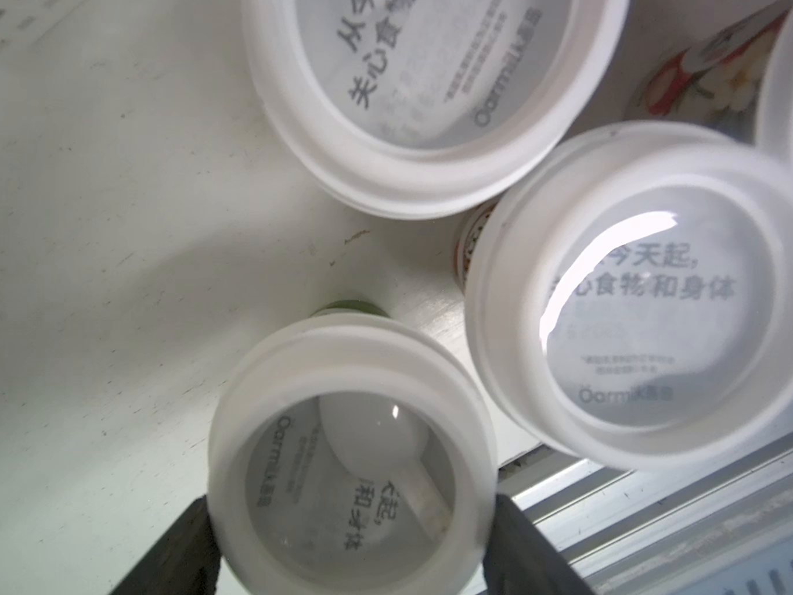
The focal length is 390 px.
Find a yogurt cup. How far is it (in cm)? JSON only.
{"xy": [428, 61], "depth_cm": 7.9}
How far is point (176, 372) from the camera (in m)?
0.16
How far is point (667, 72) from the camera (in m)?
0.12
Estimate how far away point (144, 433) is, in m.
0.17
